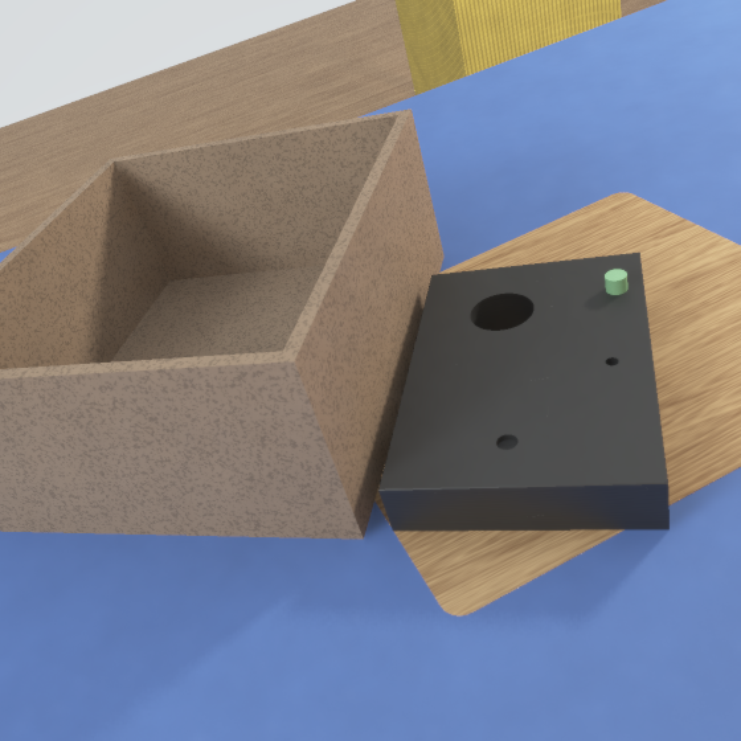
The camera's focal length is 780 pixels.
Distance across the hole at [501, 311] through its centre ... 1.7 inches
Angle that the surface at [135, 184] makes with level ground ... 90 degrees
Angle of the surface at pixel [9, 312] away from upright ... 0 degrees
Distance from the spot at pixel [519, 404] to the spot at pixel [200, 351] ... 11.5 inches
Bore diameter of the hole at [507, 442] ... 0.5 inches
